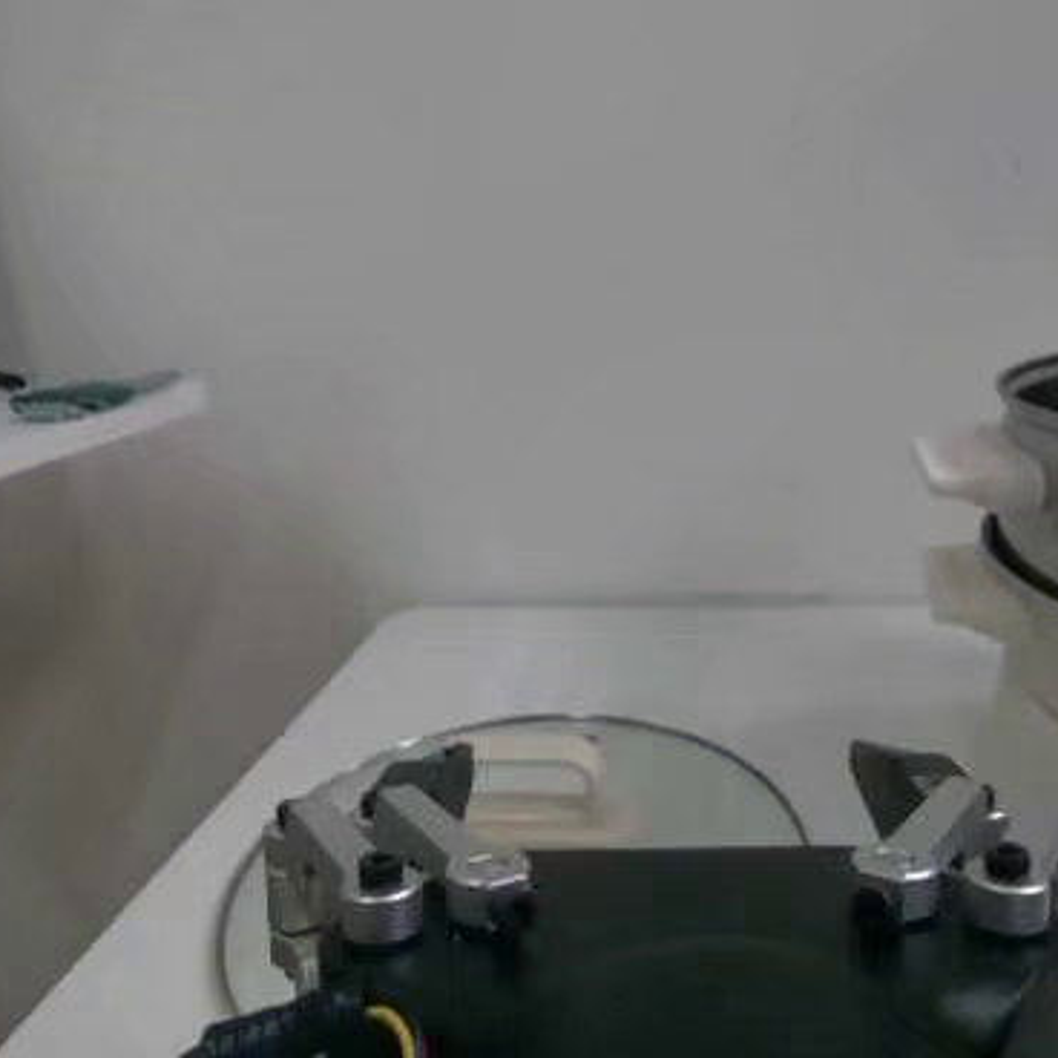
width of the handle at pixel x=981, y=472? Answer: ~4.6 centimeters
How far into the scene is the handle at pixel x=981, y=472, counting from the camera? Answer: ~38.4 centimeters
